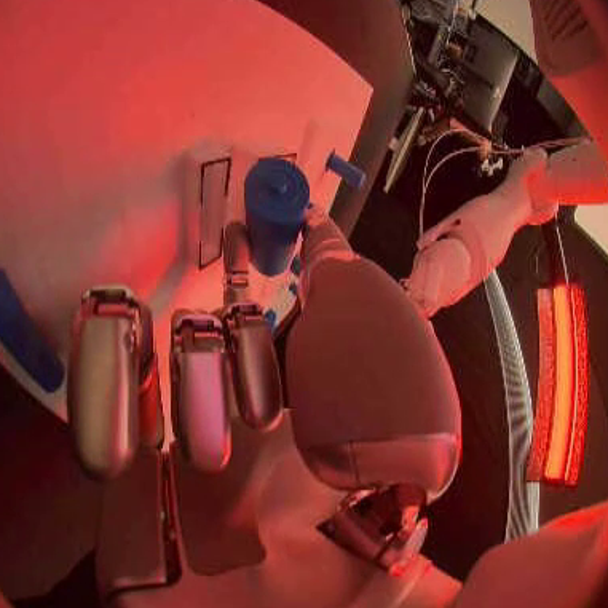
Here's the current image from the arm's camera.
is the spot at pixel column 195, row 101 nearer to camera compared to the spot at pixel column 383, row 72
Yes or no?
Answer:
Yes.
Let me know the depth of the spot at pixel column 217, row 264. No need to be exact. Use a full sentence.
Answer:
In this image, the depth of the spot at pixel column 217, row 264 is roughly 15 centimeters.
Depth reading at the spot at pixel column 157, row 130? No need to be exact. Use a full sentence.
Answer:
In this image, the depth of the spot at pixel column 157, row 130 is roughly 6 centimeters.
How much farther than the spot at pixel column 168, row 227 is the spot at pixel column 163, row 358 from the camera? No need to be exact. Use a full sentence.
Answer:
How much farther the spot at pixel column 163, row 358 is than the spot at pixel column 168, row 227 from the camera: 5 centimeters.
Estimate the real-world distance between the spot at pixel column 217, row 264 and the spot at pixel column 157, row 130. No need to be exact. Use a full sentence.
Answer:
The spot at pixel column 217, row 264 and the spot at pixel column 157, row 130 sit about 9 centimeters from each other.
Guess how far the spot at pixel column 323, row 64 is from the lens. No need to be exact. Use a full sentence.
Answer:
Measured from the camera, the spot at pixel column 323, row 64 is 13 centimeters away.
